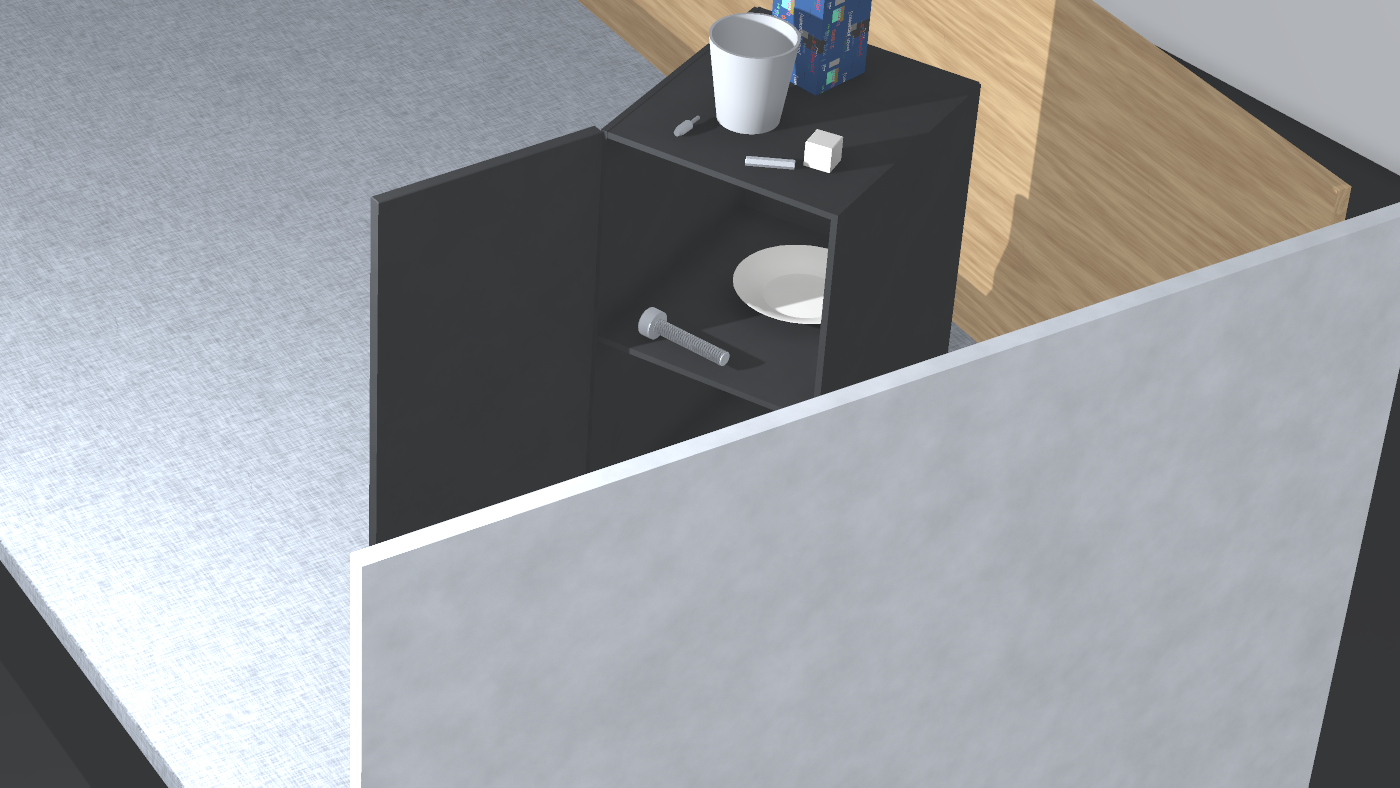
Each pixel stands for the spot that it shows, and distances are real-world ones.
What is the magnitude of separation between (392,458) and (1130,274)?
3.167ft

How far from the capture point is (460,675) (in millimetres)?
2892

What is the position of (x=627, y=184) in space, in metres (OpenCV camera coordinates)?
(-0.073, -0.211, 3.490)

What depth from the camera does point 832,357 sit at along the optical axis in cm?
342.5

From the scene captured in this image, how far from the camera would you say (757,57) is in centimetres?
335.7

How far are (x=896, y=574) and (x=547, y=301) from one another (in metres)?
0.54

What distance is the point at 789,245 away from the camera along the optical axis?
12.053 feet

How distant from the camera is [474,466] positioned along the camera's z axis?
11.637 feet

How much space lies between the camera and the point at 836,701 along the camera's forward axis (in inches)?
125.80

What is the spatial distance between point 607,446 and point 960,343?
54.5 centimetres

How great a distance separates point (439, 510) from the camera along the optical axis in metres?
3.55

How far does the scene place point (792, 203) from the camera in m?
3.33

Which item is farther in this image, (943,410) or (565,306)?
(565,306)

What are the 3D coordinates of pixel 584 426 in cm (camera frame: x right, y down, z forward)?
(-12.1, 3.4, 361.6)

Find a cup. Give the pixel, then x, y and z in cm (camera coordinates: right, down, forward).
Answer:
(751, 69), at (5.0, -31.5, 336.4)

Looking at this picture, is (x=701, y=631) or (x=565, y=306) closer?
(x=701, y=631)

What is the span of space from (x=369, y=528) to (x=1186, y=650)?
0.83 m

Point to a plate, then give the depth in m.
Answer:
(784, 282), 3.643 m

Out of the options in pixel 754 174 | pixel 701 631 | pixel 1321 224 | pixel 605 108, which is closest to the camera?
pixel 701 631
